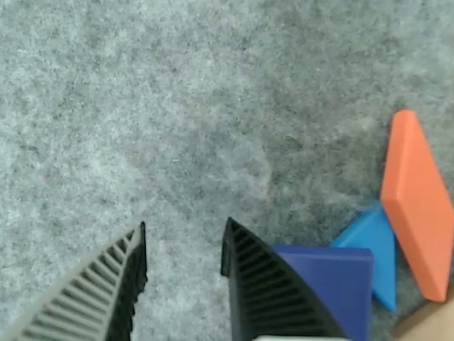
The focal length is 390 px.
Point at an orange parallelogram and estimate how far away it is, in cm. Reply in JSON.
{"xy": [415, 196], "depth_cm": 13.0}
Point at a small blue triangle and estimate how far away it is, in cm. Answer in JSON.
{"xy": [371, 231], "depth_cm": 14.1}
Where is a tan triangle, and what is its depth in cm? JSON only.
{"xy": [426, 337], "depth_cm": 14.8}
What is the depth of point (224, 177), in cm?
15.3
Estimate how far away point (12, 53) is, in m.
0.148
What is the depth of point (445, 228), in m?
0.140
